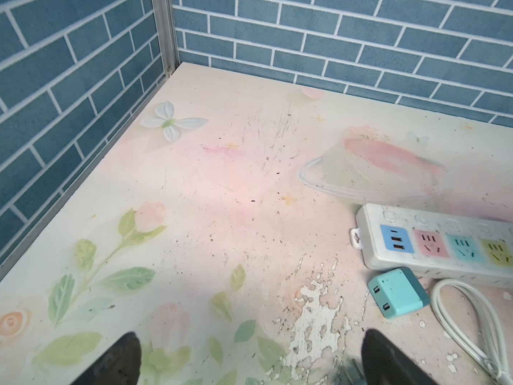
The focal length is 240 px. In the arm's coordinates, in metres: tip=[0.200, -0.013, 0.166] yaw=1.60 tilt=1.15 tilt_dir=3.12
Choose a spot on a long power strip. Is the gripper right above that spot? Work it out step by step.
Long power strip: at (473, 250)
Going straight down, the gripper lands at: (229, 376)
Offset right in the picture ≈ 0.289 m
Offset up in the picture ≈ 0.116 m
Picture right, in the arm's axes = (cos(yaw), sin(yaw)) = (cos(1.60), sin(1.60)) = (-0.029, 1.000)
Picture up, in the arm's axes = (-sin(yaw), cos(yaw)) = (-1.000, -0.029)
Move = offset right * picture right + offset up * picture up = 0.289 * (-0.029, 1.000) + 0.116 * (-1.000, -0.029) = (-0.124, 0.286) m
New position = tip + move = (0.200, -0.013) + (-0.124, 0.286) = (0.076, 0.273) m
Length of the move = sqrt((-0.124)^2 + 0.286^2) = 0.312 m
Lined up (within 0.02 m)? 0.312 >= 0.02, so no
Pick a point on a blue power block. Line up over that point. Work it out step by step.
Blue power block: at (399, 294)
Going straight down, the gripper lands at: (229, 376)
Offset right in the picture ≈ 0.177 m
Offset up in the picture ≈ 0.066 m
Picture right, in the arm's axes = (cos(yaw), sin(yaw)) = (cos(1.60), sin(1.60)) = (-0.029, 1.000)
Picture up, in the arm's axes = (-sin(yaw), cos(yaw)) = (-1.000, -0.029)
Move = offset right * picture right + offset up * picture up = 0.177 * (-0.029, 1.000) + 0.066 * (-1.000, -0.029) = (-0.071, 0.175) m
New position = tip + move = (0.200, -0.013) + (-0.071, 0.175) = (0.129, 0.162) m
Length of the move = sqrt((-0.071)^2 + 0.175^2) = 0.189 m
Lined up already (within 0.02 m)? 0.189 >= 0.02, so no
